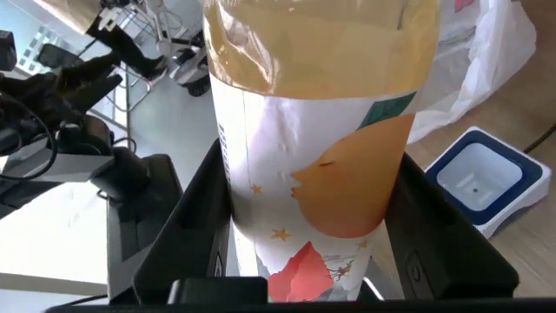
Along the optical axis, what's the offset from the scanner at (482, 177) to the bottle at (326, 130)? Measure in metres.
around -0.247 meters
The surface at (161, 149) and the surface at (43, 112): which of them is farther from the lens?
the surface at (161, 149)
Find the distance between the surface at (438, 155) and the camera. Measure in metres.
around 0.413 meters
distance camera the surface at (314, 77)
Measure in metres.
around 0.063 meters
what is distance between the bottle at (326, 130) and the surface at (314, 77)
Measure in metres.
around 0.014 meters
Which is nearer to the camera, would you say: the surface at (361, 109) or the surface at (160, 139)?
the surface at (361, 109)
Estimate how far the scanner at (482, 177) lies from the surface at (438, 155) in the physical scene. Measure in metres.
around 0.100 meters
